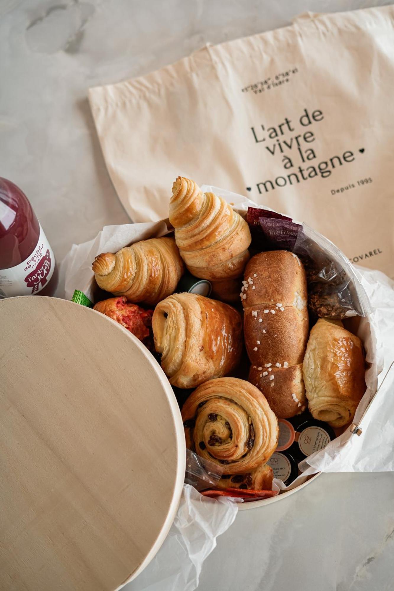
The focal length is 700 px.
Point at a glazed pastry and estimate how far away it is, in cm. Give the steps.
Pixel: (277, 328)
Edges: (271, 250), (283, 417)
Apparent span = √((283 - 271)² + (417 - 250)²) = 167 px
True span ≈ 17.6 cm
Distance from the camera = focal length × true span / apparent span = 700 × 17.6 / 167 = 73.8 cm
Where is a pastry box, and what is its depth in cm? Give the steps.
Pixel: (324, 301)
Edges: (138, 223), (367, 403)
Apparent span = √((367 - 138)² + (403 - 223)²) = 291 px
True span ≈ 31.6 cm
Distance from the camera = focal length × true span / apparent span = 700 × 31.6 / 291 = 76.0 cm
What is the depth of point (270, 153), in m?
0.952
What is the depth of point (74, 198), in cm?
97.9
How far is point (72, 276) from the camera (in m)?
0.825
